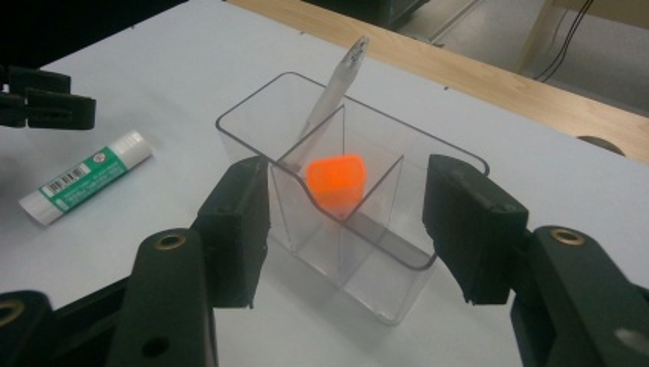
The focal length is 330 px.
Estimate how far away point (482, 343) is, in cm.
19.9
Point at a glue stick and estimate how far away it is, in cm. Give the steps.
Position in the image: (81, 181)
Edge pixels: (78, 164), (96, 193)
Apparent span = √((96 − 78)² + (193 − 164)²) = 34 px
Actual span ≈ 2.6 cm
Distance = focal length × actual span ÷ apparent span = 330 × 2.6 ÷ 34 = 25.2 cm
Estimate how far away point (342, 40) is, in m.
0.457
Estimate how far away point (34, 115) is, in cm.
21.8
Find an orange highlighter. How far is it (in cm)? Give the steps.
Position in the image: (337, 172)
Edge pixels: (309, 186), (363, 186)
Apparent span = 363 − 309 = 54 px
Actual span ≈ 2.3 cm
Distance = focal length × actual span ÷ apparent span = 330 × 2.3 ÷ 54 = 14.1 cm
